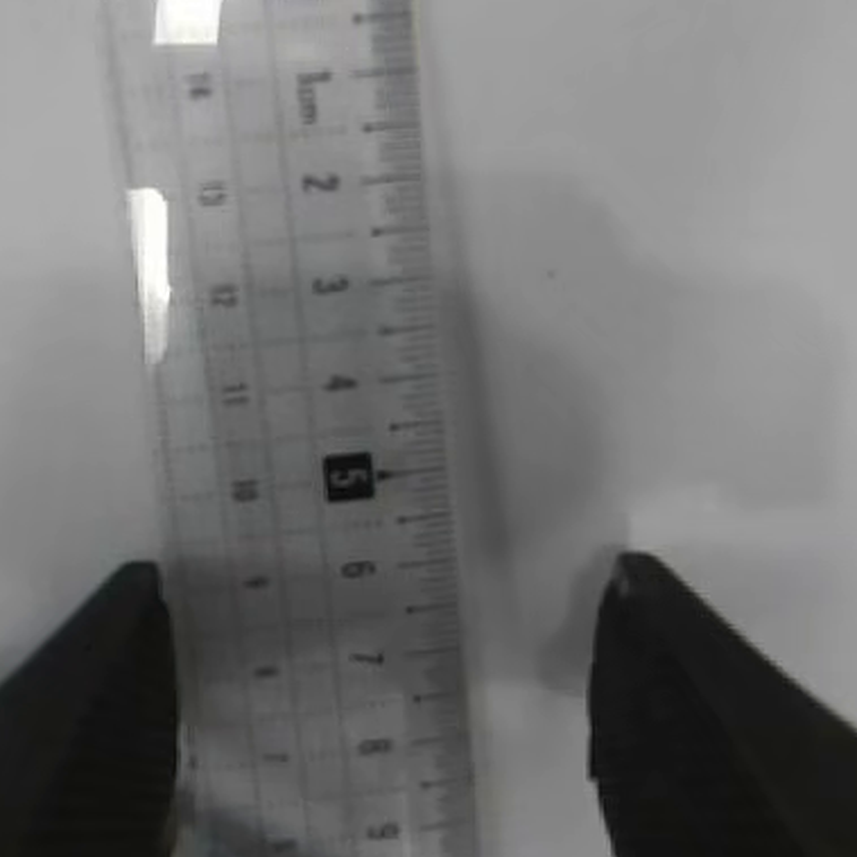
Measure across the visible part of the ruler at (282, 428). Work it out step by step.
Real size: about 3.1 cm
Edge pixels: (157, 438), (443, 416)
Size in pixels = sqrt((443 - 157)^2 + (438 - 416)^2) = 287 px
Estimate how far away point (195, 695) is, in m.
0.13
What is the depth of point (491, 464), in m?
0.12
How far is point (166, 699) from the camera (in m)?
0.11
